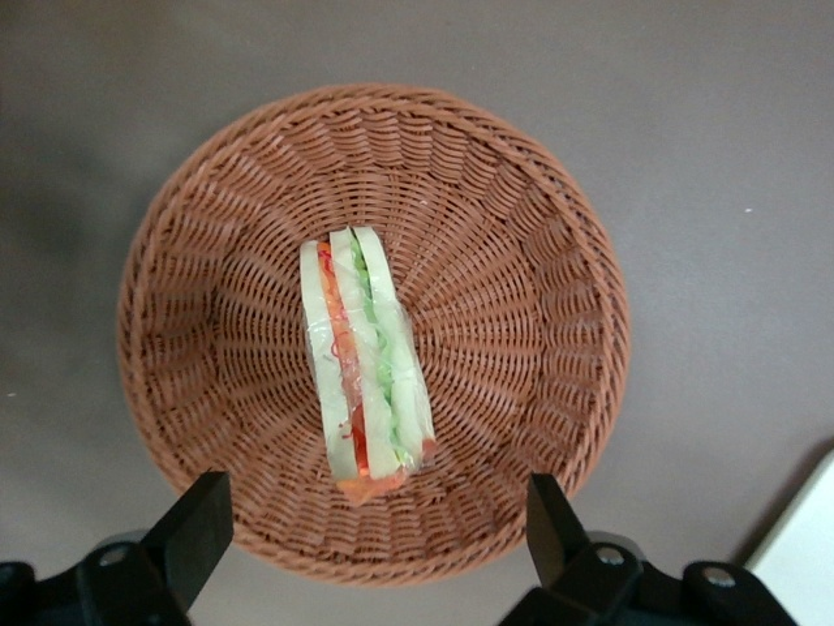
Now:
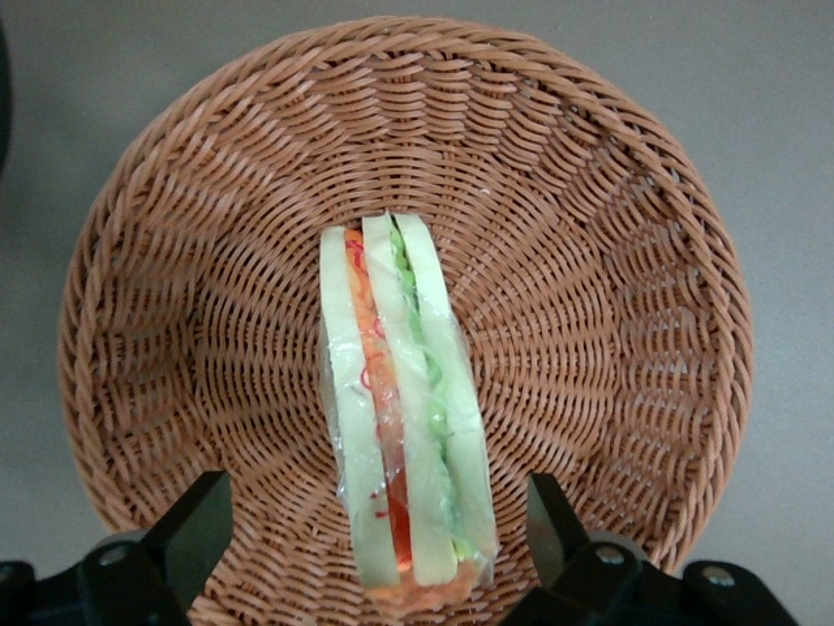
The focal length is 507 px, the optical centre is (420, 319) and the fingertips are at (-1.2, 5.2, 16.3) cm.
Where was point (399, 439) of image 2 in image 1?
[357, 387]
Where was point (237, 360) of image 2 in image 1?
[248, 348]
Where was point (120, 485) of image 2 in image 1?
[170, 445]
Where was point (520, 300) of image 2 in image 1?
[457, 284]
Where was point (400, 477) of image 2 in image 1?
[358, 412]
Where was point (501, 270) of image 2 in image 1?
[440, 262]
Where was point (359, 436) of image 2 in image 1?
[330, 388]
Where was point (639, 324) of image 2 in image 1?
[552, 294]
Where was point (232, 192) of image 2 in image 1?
[232, 221]
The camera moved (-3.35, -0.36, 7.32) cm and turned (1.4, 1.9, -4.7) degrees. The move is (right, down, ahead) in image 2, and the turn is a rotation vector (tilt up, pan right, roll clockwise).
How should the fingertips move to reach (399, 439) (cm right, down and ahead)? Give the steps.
Match in image 1: (357, 387)
Lens distortion: small
Without the rotation = (357, 387) rotated by (-1.4, -1.9, 4.7) degrees = (334, 394)
Parallax in x = 334 − 399 = -65 px
Pixels from centre = 334 − 420 = -86 px
Depth = (focal length × move right − pixels from centre × move ahead) ÷ parallax = (507 × (-3.35) − (-86) × 7.32) ÷ (-65) = (-1698.45 − (-629.52)) ÷ (-65) = -1068.93 ÷ (-65) = 16.4 cm
Right of the camera = (x − centre x) × depth ÷ focal length = (399 − 420) × 16.4 ÷ 507 = -0.7 cm
Down from the camera = (y − centre y) × depth ÷ focal length = (439 − 319) × 16.4 ÷ 507 = 3.9 cm
Offset = (right, down, depth) − fingertips = (-0.7, 3.9, 16.4) − (-1.2, 5.2, 16.3) = (0.5, -1.3, 0.1) cm
Between the fingers? maybe
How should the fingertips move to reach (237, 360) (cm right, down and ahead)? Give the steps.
Match in image 1: (248, 348)
Lens distortion: small, but the parallax is too slight for a reliable depth
Estimated depth ≈ 25.1 cm
Right of the camera = (x − centre x) × depth ÷ focal length = (237 − 420) × 25.1 ÷ 507 = -9.1 cm
Down from the camera = (y − centre y) × depth ÷ focal length = (360 − 319) × 25.1 ÷ 507 = 2.0 cm
Offset = (right, down, depth) − fingertips = (-9.1, 2.0, 25.1) − (-1.2, 5.2, 16.3) = (-7.9, -3.2, 8.8) cm
Between the fingers? no
